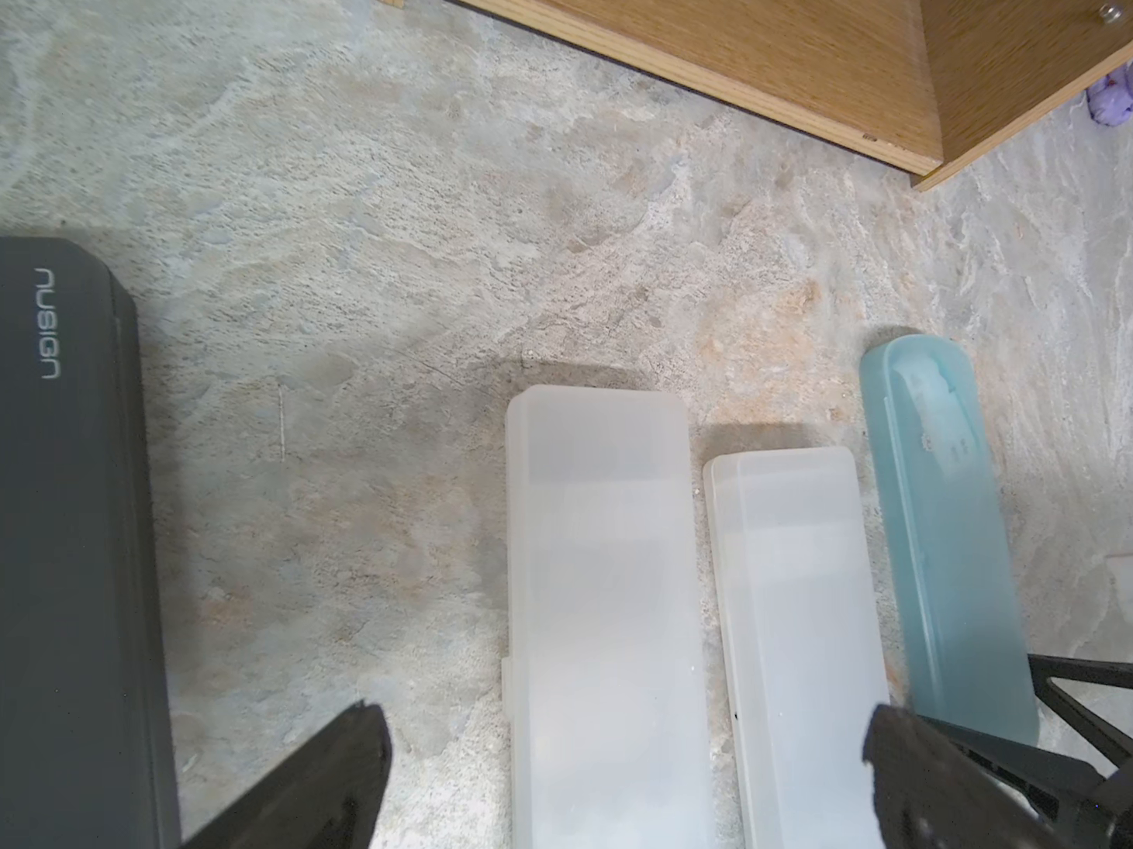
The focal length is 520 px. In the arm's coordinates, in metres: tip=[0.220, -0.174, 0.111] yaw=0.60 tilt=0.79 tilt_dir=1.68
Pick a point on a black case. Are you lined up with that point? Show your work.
Black case: pixel (37, 703)
Where the gripper would land if lowered straight down: (523, 646)
Offset right in the picture: about -0.112 m
Offset up in the picture: about -0.003 m
Picture right, in the arm's axes = (cos(yaw), sin(yaw)) = (cos(0.60), sin(0.60)) = (0.825, 0.565)
Picture up, in the arm's axes = (-sin(yaw), cos(yaw)) = (-0.565, 0.825)
Move = offset right * picture right + offset up * picture up = -0.112 * (0.825, 0.565) + (-0.003) * (-0.565, 0.825) = (-0.091, -0.066) m
Goal = tip + move = (0.220, -0.174) + (-0.091, -0.066) = (0.129, -0.240) m
Length of the move = sqrt((-0.091)^2 + (-0.066)^2) = 0.112 m
Lined up (within 0.02 m)? 0.112 >= 0.02, so no
